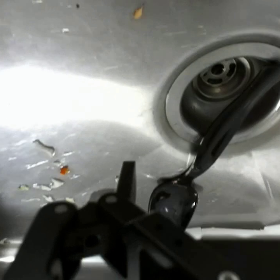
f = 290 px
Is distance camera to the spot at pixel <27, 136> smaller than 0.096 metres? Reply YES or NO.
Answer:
NO
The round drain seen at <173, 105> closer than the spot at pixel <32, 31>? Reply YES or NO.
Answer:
NO
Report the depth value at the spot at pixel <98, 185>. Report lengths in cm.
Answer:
Measured from the camera, the spot at pixel <98, 185> is 28.8 centimetres away.
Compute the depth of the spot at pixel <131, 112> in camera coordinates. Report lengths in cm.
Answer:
The estimated depth of the spot at pixel <131, 112> from the camera is 21.7 centimetres.
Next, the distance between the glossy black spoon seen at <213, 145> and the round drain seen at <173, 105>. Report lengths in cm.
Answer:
Measured in 3D, the distance from the glossy black spoon seen at <213, 145> to the round drain seen at <173, 105> is 5.2 centimetres.
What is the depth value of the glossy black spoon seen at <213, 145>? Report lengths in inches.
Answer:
Along the camera's viewing axis, the glossy black spoon seen at <213, 145> is 9.2 inches out.
